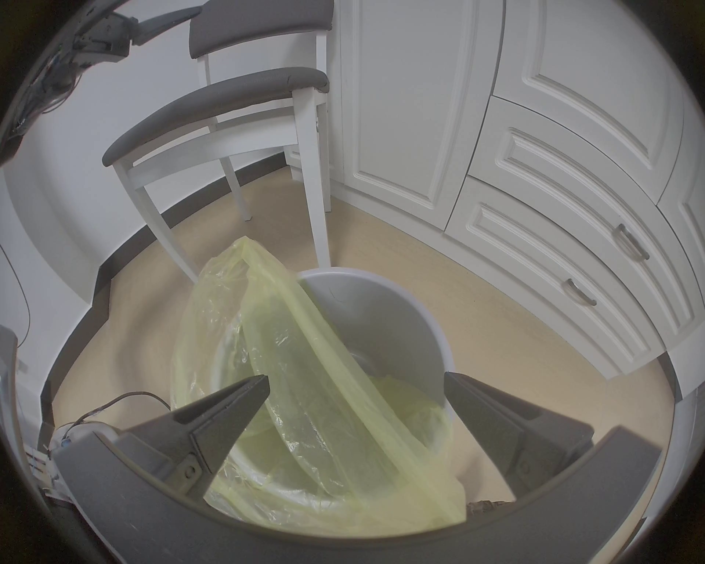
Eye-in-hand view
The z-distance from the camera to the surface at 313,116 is 18.2 centimetres.
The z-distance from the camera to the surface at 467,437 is 27.8 centimetres.
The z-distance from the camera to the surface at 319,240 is 34.4 centimetres.
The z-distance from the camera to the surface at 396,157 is 46.1 centimetres.
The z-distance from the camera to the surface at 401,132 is 39.8 centimetres.
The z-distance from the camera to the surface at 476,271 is 51.3 centimetres.
